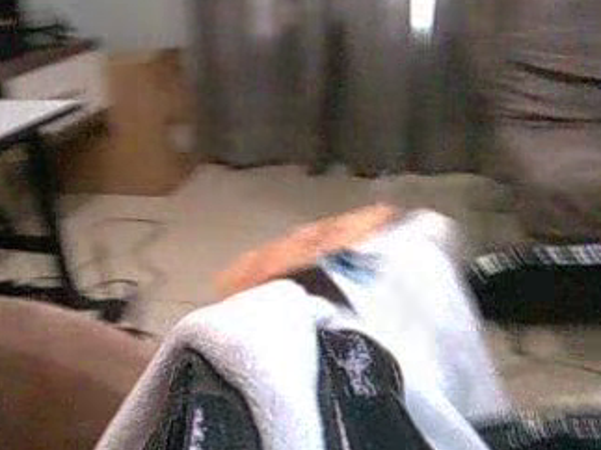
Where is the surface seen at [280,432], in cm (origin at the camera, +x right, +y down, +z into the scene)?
(-0.2, 2.0, 7.2)

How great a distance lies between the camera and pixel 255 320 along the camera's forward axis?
8.6 centimetres

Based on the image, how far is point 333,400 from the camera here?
75 mm

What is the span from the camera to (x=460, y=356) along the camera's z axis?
0.147 m

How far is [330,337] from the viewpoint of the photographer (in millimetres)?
86

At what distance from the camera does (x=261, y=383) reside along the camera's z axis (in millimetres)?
76

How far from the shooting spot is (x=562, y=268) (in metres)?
0.204

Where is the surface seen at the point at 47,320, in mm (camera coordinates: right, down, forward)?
(-200, 75, 579)

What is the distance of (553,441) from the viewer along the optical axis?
132 mm

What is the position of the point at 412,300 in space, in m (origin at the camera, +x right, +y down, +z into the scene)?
(0.022, 0.015, 0.156)

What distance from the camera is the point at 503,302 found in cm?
20.2

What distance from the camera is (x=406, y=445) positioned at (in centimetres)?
7.1
